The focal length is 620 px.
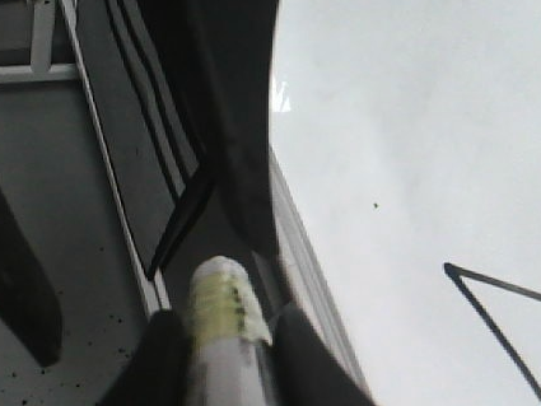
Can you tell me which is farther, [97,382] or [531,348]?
[97,382]

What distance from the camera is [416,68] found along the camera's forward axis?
347mm

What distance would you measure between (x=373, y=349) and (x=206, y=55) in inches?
9.34

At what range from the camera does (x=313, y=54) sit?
372 millimetres

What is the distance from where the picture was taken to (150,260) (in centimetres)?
70.0

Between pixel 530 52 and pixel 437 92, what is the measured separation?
48mm

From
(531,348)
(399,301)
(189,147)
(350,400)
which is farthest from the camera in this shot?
(189,147)

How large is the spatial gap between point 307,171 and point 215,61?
9.54 inches

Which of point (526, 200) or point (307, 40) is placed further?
point (307, 40)

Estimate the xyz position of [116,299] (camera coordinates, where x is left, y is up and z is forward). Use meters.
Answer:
(0.298, -0.187, 1.195)

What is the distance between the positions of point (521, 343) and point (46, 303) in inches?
9.48

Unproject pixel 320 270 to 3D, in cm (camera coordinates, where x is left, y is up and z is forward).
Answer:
(-2.7, -3.6, 33.9)

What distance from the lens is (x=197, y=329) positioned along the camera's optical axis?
0.107m

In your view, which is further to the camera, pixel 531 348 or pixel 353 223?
pixel 353 223

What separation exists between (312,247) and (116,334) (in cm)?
90.8

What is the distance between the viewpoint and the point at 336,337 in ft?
1.067

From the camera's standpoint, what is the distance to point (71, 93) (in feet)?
4.521

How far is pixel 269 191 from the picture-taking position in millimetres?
133

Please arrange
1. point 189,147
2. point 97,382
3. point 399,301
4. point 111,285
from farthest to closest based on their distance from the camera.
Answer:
point 111,285 → point 97,382 → point 189,147 → point 399,301

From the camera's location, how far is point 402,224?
0.330m

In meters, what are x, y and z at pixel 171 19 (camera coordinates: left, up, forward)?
(0.020, 0.037, 0.123)

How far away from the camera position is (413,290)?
0.320m

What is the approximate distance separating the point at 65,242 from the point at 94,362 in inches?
9.60
